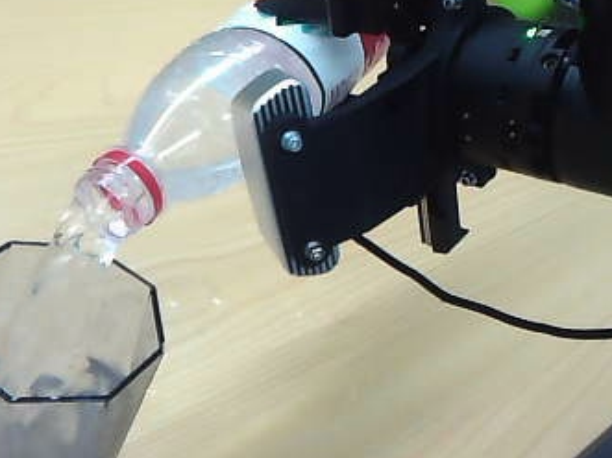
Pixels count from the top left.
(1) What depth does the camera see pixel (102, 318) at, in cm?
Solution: 34.6 cm
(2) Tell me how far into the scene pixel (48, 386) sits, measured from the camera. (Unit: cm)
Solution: 33.5 cm
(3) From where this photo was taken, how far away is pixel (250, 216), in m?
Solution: 0.572 m
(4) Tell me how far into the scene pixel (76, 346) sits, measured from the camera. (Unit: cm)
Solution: 35.2 cm
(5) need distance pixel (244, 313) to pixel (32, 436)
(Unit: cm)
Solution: 21.3 cm
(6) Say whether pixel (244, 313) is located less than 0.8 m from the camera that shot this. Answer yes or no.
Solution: yes
